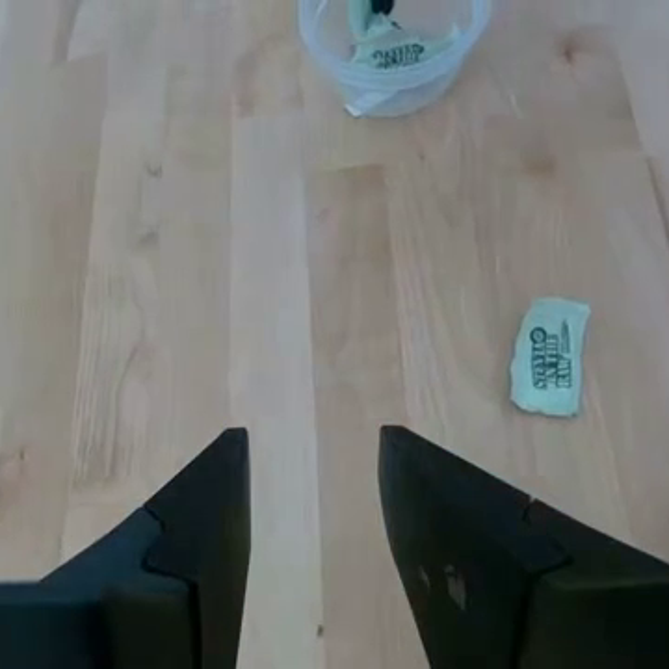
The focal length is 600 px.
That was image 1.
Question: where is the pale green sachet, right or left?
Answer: Right.

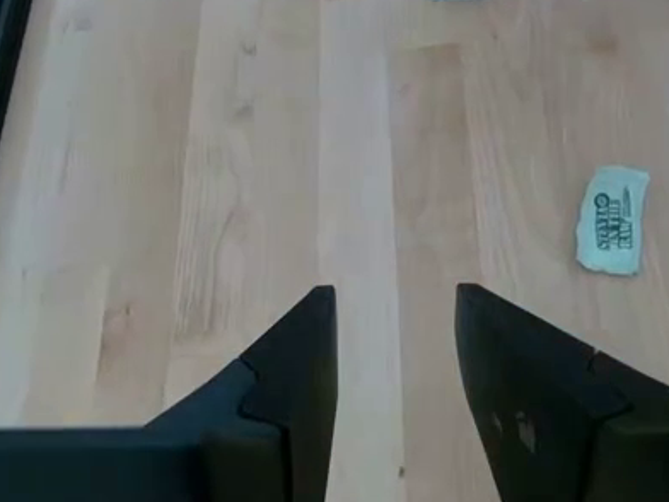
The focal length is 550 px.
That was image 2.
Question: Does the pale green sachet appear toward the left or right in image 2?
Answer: Right.

